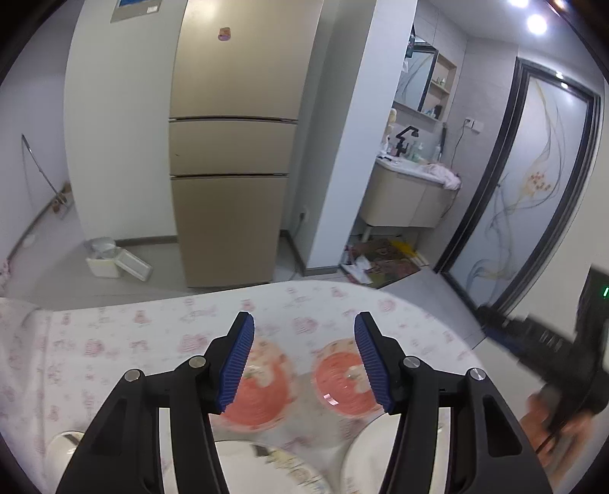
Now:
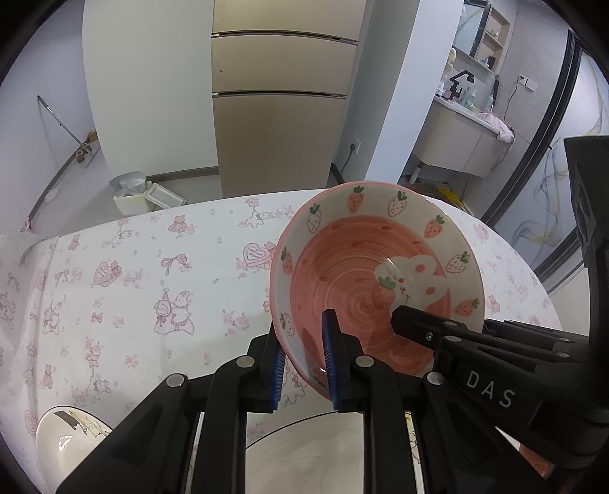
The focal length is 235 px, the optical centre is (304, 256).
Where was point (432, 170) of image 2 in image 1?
[381, 228]
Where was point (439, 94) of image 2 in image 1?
[381, 156]
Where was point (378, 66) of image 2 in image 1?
[322, 136]
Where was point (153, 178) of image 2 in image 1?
[122, 243]
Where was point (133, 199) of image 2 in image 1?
[104, 263]
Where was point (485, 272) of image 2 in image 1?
hidden
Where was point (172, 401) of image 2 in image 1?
on the gripper
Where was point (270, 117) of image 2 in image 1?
[220, 199]
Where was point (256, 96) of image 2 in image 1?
[207, 180]
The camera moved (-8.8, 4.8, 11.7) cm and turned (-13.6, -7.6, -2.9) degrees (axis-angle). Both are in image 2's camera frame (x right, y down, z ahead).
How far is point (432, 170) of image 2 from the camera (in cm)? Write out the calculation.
Same point in image 1: (381, 228)
Lens distortion: too large to triangulate
Depth ≈ 172.3 cm
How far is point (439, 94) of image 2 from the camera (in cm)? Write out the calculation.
Same point in image 1: (381, 156)
Lens distortion: too large to triangulate
Depth ≈ 89.4 cm
